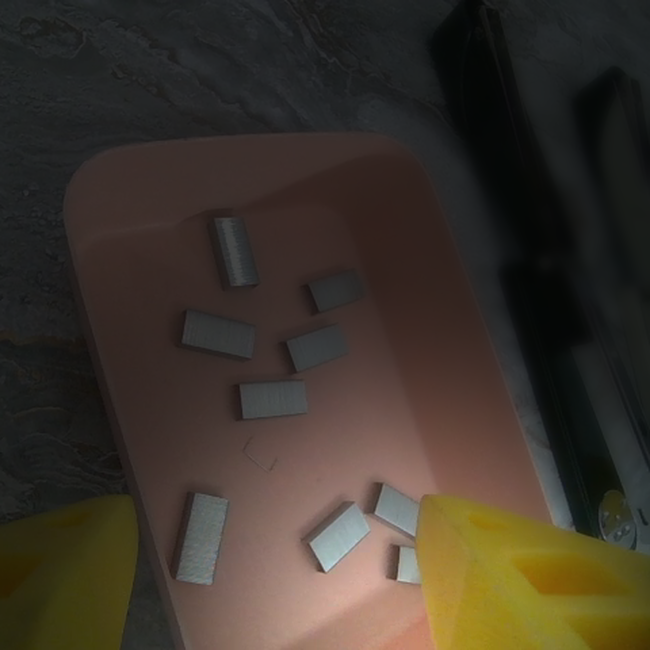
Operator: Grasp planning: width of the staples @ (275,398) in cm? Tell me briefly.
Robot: I'd put it at 1.2 centimeters.
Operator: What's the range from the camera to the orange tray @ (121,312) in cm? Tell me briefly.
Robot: About 17.2 centimeters from the camera.
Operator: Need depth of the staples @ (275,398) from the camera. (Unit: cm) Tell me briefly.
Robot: Depth: 18.6 centimeters.
